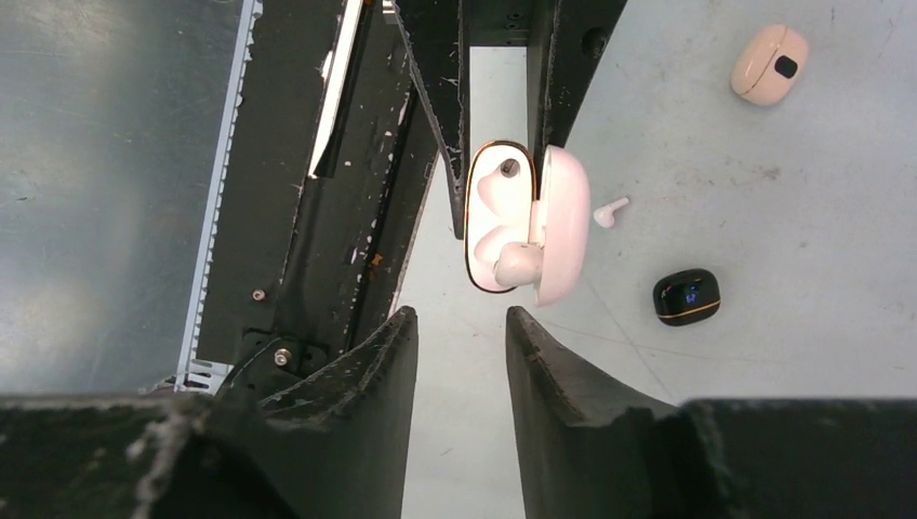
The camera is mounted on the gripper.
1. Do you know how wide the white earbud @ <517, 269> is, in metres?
0.016 metres
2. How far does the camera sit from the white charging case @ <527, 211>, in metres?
0.158 metres
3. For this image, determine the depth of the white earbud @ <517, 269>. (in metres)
0.151 metres
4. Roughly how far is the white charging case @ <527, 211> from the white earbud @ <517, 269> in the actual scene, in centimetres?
2.1 centimetres
